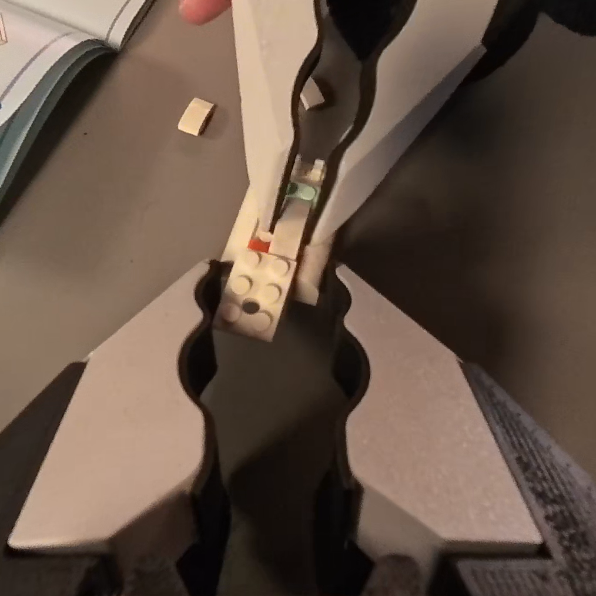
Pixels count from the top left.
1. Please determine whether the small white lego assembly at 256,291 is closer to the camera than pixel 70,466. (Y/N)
N
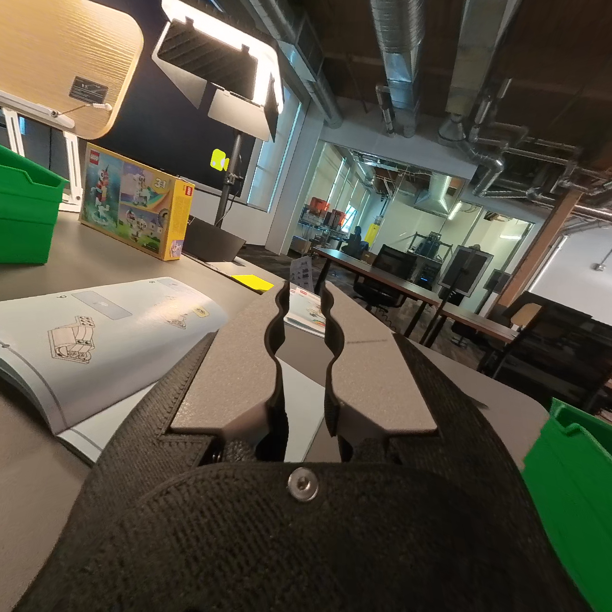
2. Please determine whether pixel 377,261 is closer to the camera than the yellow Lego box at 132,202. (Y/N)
N
